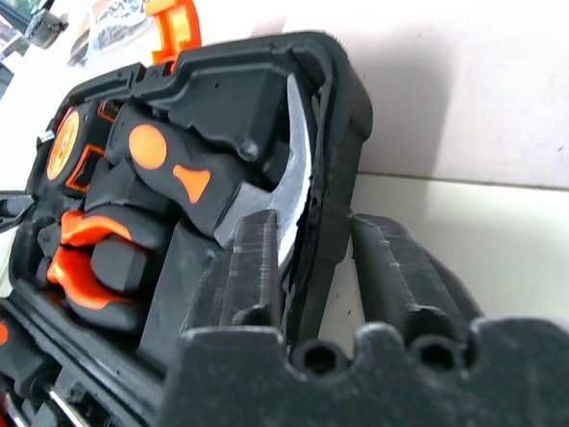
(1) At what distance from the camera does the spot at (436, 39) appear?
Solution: about 15.2 centimeters
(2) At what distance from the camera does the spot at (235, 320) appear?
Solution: about 6.6 centimeters
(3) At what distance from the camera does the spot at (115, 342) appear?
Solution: about 16.6 centimeters
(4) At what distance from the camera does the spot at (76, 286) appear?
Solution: about 19.1 centimeters
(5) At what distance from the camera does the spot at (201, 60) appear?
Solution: about 17.2 centimeters
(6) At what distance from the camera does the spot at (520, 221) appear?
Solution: about 11.3 centimeters
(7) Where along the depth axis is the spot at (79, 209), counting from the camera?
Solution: about 22.2 centimeters
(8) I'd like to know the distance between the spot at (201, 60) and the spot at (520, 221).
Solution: about 14.4 centimeters
